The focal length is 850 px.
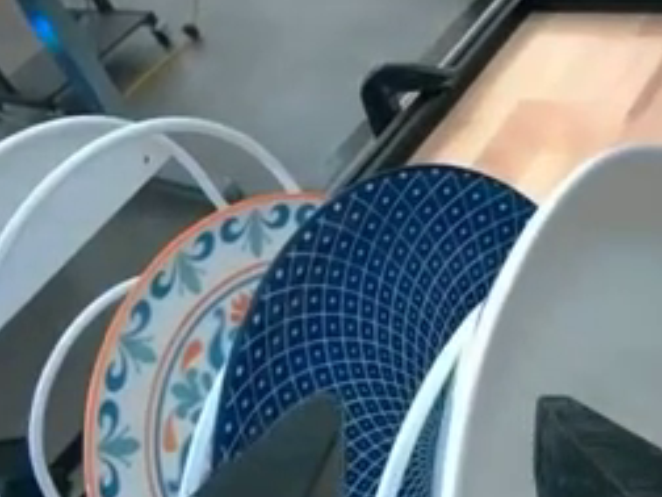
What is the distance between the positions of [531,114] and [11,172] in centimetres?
40.1

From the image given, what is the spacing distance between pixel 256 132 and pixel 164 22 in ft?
2.996

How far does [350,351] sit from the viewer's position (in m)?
0.290

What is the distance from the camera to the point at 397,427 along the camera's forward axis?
293 millimetres

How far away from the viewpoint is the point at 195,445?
26.3cm

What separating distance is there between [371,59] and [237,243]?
7.414 ft

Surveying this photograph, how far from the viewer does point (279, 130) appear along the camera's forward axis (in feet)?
8.008

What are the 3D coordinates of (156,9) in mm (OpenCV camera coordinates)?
(-639, -877, 3189)

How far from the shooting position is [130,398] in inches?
12.45

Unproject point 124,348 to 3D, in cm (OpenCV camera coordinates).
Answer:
(-7.6, 3.7, 31.6)

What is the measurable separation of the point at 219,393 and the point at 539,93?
18.06 inches

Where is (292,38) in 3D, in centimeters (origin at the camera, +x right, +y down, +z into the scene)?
(-12.2, -68.5, 281.9)

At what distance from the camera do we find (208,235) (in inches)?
13.50

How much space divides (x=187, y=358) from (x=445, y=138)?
35.9 centimetres

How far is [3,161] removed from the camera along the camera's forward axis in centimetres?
33.3

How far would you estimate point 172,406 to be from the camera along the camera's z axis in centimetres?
32.7

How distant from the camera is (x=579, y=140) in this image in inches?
22.86

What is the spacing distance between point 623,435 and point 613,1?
65.6cm
